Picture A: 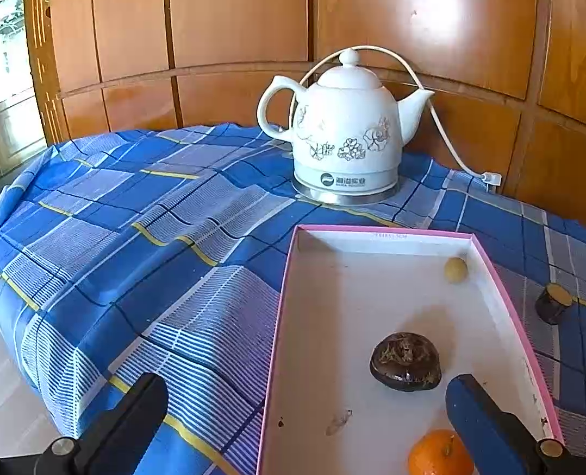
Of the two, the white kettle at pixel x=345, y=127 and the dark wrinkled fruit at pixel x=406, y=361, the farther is the white kettle.
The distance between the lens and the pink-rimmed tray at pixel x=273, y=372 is 0.197 meters.
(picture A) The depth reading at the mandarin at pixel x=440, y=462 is 0.129 meters.
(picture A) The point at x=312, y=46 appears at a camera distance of 0.543 meters.
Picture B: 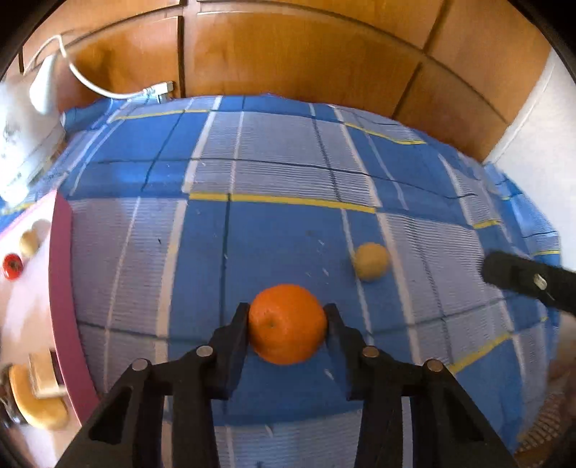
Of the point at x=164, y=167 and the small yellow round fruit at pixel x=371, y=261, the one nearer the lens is the small yellow round fruit at pixel x=371, y=261.
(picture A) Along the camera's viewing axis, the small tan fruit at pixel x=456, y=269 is 0.292 meters out.
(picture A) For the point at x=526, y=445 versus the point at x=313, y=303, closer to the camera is the point at x=526, y=445.
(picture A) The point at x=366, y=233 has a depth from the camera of 0.322 meters.
